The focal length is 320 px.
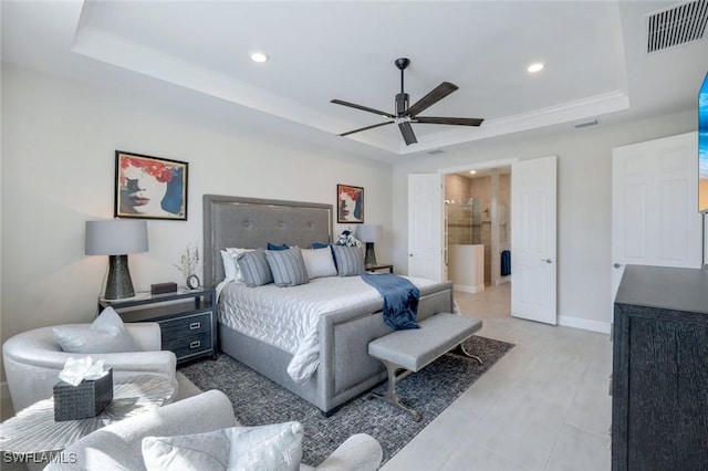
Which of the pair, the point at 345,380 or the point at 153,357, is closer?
the point at 153,357

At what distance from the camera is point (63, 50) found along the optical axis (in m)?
2.26

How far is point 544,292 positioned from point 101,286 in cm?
502

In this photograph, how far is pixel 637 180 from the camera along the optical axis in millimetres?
3508

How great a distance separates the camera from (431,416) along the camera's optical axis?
2213 millimetres

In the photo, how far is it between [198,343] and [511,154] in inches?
182

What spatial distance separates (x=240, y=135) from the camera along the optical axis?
12.6ft

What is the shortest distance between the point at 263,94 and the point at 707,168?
3.52 metres

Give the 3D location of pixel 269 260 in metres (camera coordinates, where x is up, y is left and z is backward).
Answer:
(-0.26, 0.87, -3.29)

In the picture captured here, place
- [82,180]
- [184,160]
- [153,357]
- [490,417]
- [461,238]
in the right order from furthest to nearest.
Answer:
[461,238], [184,160], [82,180], [490,417], [153,357]

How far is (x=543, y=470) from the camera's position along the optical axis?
5.67 feet

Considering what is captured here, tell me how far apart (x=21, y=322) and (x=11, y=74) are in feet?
6.20

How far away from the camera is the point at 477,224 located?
763 cm

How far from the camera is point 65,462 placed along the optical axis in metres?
0.77

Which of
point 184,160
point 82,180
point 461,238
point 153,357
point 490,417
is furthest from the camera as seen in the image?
point 461,238

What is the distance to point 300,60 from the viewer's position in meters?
2.74

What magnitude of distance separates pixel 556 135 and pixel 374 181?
9.11ft

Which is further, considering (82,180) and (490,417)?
(82,180)

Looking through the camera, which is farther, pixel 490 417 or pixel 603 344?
pixel 603 344

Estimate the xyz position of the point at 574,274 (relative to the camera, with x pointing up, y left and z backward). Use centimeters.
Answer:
(-51, -287, -417)

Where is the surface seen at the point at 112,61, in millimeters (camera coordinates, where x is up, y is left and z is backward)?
(1327, 1841, -2438)

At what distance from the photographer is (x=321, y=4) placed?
81.6 inches

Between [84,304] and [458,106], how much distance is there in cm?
426
